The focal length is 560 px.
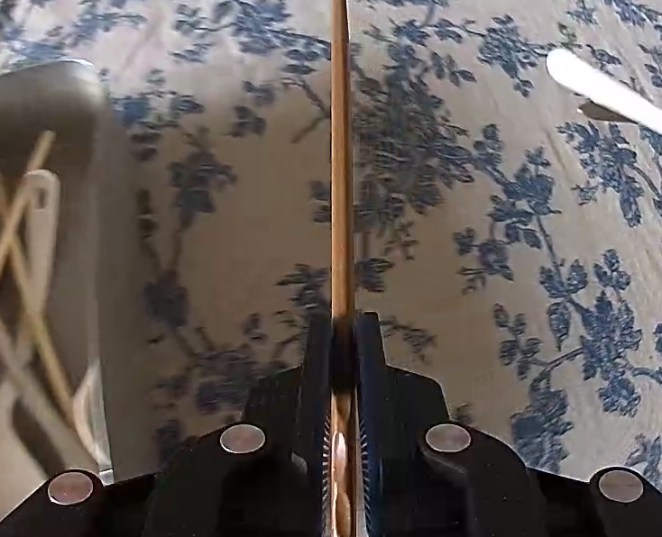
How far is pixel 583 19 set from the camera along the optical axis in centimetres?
28.1

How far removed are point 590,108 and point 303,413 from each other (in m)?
0.24

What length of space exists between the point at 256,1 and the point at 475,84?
0.14m

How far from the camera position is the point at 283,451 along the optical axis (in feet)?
0.26

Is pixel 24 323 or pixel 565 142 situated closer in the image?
pixel 24 323

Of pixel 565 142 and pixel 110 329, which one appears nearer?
pixel 110 329

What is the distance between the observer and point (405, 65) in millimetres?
266

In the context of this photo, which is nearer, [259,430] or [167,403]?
[259,430]

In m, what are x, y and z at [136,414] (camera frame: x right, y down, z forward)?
(-0.065, 0.051, 0.176)

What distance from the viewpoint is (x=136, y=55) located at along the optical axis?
27.6cm

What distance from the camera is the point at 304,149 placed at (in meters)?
0.25

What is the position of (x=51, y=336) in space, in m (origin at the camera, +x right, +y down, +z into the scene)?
(-0.116, 0.031, 0.210)

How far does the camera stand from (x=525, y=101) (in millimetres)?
255

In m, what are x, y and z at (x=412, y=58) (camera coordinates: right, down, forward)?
(0.042, -0.107, 0.268)

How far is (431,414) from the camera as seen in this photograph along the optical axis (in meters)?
0.09

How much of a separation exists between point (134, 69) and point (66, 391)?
17.2cm

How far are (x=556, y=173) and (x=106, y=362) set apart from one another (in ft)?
0.66

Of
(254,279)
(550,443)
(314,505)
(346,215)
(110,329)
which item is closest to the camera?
(314,505)

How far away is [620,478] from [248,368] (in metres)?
0.16

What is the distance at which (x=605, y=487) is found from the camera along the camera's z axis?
6.6cm

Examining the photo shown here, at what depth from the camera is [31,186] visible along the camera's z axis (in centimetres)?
22.0

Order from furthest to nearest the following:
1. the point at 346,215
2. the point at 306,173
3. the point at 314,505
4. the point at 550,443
the point at 306,173 → the point at 550,443 → the point at 346,215 → the point at 314,505

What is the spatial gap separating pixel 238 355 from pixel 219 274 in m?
0.04
